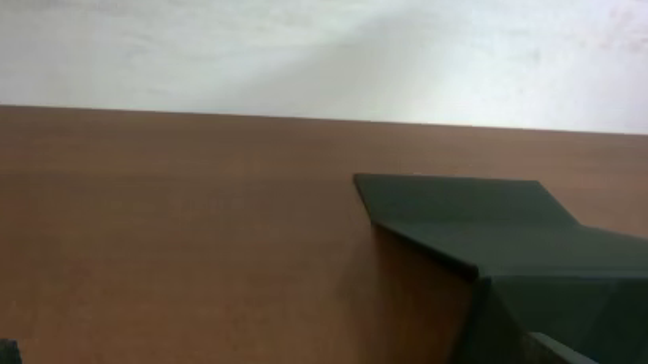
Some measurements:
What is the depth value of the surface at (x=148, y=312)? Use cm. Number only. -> 32.7
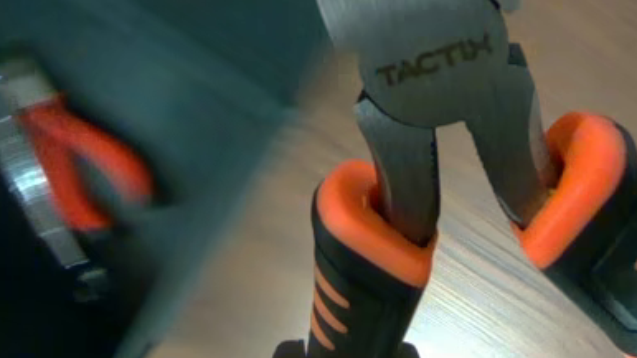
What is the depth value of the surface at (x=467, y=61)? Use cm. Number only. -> 6.9
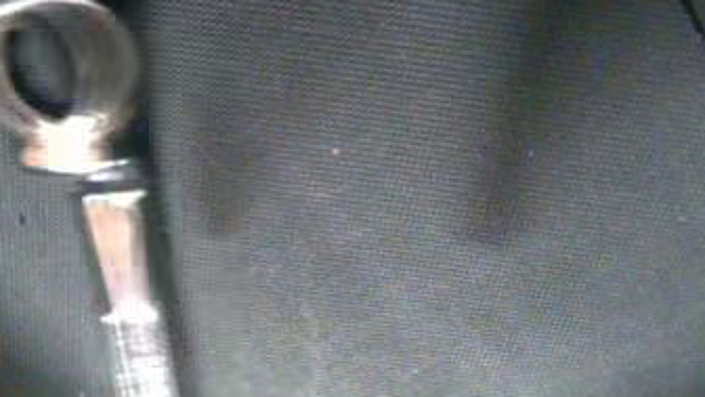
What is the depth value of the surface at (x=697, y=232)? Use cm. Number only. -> 11.3
